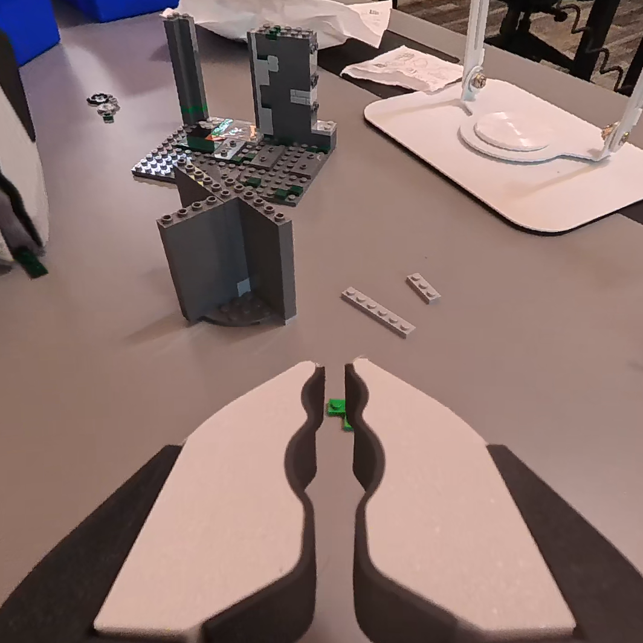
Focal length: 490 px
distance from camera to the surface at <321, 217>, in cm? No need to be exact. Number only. 35
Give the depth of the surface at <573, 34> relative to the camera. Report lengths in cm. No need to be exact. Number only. 292
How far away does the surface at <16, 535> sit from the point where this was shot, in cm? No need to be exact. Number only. 18
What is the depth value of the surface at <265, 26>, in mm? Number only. 381
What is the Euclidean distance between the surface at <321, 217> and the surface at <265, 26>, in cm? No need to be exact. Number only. 14
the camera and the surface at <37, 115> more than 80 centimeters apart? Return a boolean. false
